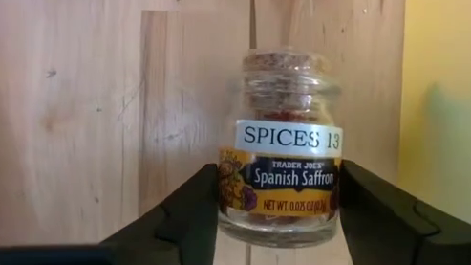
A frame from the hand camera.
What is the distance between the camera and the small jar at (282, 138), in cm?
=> Approximately 8.7 cm.
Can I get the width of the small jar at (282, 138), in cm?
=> Approximately 3.6 cm.
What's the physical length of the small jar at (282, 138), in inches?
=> Approximately 2.3 in.
